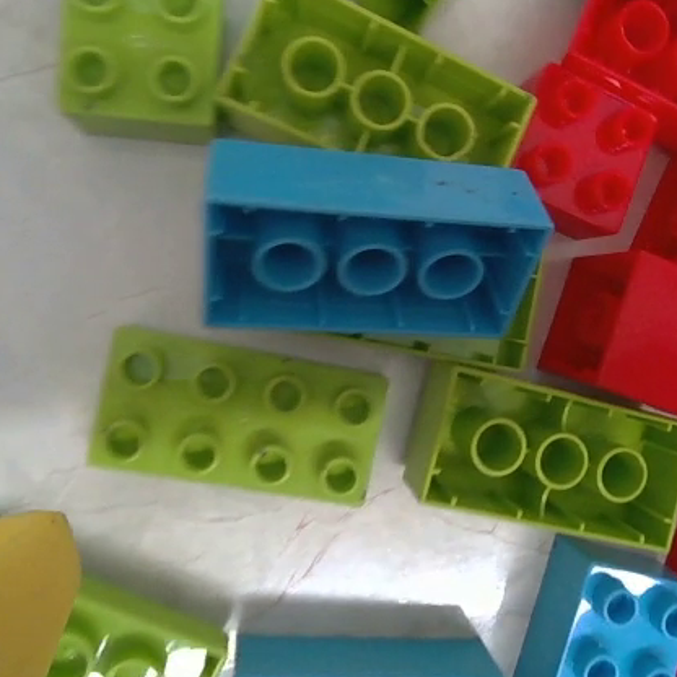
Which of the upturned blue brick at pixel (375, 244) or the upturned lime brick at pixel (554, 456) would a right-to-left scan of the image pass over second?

the upturned blue brick

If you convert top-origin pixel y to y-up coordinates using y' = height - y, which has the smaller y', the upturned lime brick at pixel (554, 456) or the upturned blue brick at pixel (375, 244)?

the upturned lime brick

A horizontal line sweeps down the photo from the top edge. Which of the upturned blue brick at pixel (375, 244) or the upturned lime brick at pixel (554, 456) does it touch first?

the upturned blue brick

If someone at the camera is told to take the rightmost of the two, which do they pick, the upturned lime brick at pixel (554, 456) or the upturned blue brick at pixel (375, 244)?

the upturned lime brick

